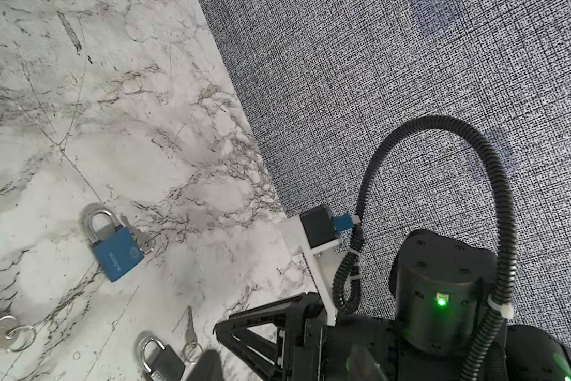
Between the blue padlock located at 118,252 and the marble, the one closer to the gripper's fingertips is the blue padlock.
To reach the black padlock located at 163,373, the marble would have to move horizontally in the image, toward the right.
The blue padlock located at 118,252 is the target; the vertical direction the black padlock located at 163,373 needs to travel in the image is up.
